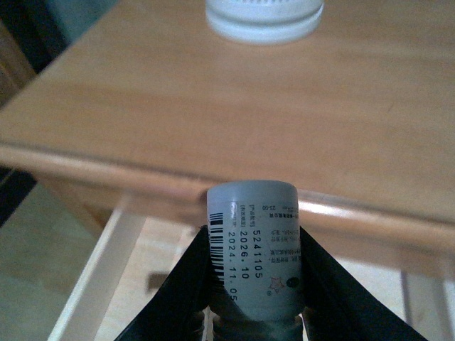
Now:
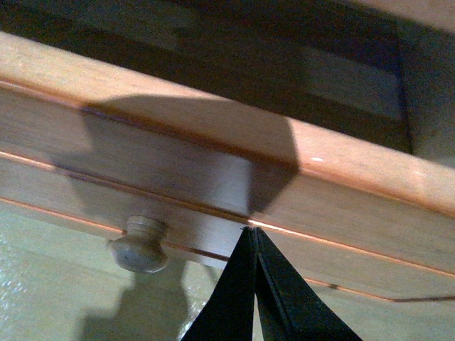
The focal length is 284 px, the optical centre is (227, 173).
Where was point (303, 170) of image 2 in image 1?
out of view
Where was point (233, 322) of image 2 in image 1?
on the gripper
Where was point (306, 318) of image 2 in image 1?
on the gripper
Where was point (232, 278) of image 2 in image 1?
on the gripper
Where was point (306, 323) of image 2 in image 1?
on the gripper
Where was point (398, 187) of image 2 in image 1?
out of view
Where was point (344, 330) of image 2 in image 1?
on the gripper
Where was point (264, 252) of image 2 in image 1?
on the gripper
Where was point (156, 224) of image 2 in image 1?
out of view
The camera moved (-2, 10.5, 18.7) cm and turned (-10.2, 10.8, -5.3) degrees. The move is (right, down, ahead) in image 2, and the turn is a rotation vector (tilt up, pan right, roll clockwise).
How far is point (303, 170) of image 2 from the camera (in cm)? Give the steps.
In image 1: out of view, so can't triangulate
Estimated depth ≈ 6.7 cm
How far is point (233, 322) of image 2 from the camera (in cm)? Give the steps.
In image 1: it moves with the camera, so can't triangulate
Estimated depth ≈ 6.0 cm
